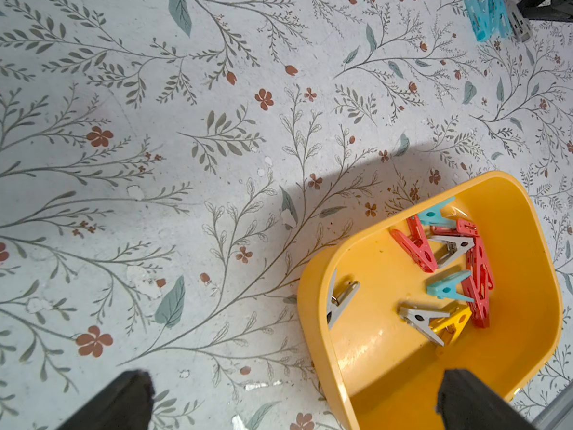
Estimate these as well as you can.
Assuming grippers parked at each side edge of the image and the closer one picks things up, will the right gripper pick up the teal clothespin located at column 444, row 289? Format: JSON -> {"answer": "yes"}
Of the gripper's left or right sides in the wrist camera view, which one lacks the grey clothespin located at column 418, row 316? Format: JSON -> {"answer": "left"}
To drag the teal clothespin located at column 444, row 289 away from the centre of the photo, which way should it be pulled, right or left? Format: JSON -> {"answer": "right"}
